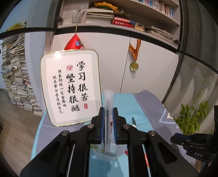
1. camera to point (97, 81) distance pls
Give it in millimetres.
The camera is 272 millimetres from point (97, 81).
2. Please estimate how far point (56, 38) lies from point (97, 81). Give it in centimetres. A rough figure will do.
It's about 45 centimetres.
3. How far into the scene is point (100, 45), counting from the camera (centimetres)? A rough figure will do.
That's 47 centimetres.
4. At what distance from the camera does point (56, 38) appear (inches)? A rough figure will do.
Looks like 15 inches.
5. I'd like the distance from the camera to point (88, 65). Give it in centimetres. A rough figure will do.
25 centimetres from the camera.
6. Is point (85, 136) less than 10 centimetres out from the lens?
yes
